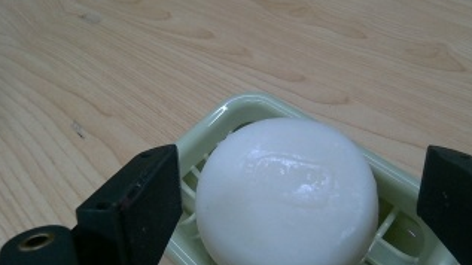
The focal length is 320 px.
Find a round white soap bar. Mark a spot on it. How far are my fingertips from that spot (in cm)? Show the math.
Where the fingertips would meet: pixel (299, 172), depth: about 11.2 cm
Round white soap bar: pixel (288, 207), depth: about 10.7 cm
Forward = object depth - fingertip depth = 10.7 - 11.2 = -0.5 cm
Right of the fingertips: about -0.4 cm
Down from the fingertips: about 1.1 cm
Straight-line distance = sqrt(forward^2 + right^2 + down^2) = sqrt((-0.5)^2 + (-0.4)^2 + 1.1^2) = 1.3 cm
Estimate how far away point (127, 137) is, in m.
0.199
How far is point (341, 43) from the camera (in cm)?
22.7
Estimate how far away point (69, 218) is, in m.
0.172
